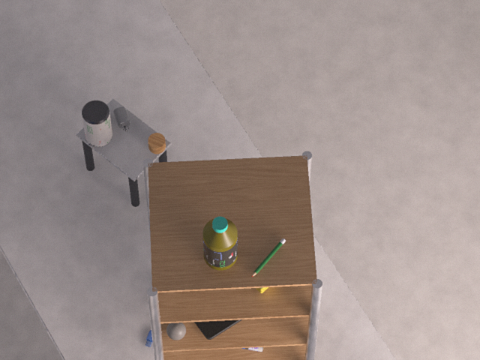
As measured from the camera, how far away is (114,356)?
4.258m

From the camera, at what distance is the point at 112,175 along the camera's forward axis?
14.690 feet

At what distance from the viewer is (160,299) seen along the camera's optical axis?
148.90 inches

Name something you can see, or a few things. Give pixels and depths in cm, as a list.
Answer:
- cylinder [157, 143]: 428.9 cm
- can [97, 123]: 421.4 cm

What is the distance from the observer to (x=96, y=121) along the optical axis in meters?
4.214

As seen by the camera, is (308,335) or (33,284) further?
(33,284)

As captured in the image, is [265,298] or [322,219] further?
[322,219]

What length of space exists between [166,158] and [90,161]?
197mm

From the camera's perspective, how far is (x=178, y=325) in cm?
388.7

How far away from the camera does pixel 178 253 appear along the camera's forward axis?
11.973ft

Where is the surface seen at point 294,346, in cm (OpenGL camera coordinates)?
(12.5, -38.2, -408.7)

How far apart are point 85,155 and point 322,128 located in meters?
1.308

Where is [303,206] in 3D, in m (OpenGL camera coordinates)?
(0.131, -0.055, -3.699)

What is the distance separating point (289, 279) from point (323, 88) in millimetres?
2054

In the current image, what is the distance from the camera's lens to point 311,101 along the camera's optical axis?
5592 millimetres

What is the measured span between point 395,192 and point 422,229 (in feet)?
0.478

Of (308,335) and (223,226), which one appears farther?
(308,335)

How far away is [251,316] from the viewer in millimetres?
3766
